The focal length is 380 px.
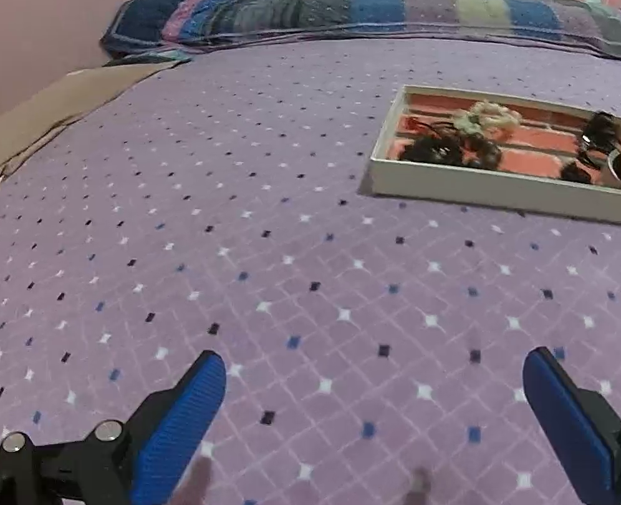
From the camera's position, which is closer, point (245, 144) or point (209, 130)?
point (245, 144)

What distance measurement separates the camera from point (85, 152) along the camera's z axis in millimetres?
541

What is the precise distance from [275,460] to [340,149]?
332 mm

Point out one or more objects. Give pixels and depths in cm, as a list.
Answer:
- purple bedspread (309, 306): 24.3 cm
- tray (527, 196): 28.3 cm

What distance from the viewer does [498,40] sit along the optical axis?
0.883 metres

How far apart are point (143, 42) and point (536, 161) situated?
134.7cm

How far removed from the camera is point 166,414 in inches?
3.29

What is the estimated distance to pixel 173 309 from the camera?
25.1 centimetres

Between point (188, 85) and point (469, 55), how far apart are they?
2.084 ft

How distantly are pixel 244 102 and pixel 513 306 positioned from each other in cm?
54.5

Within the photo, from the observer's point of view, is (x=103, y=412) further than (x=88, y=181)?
No

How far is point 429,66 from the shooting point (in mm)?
669

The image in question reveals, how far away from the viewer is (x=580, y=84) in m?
0.571

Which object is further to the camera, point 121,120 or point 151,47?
point 151,47

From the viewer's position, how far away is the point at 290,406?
189mm

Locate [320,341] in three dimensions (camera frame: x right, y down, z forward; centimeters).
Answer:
(0.5, 5.2, 22.0)

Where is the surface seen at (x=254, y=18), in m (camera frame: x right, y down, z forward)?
(-0.207, -0.735, 1.055)

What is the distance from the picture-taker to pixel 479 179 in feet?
0.951
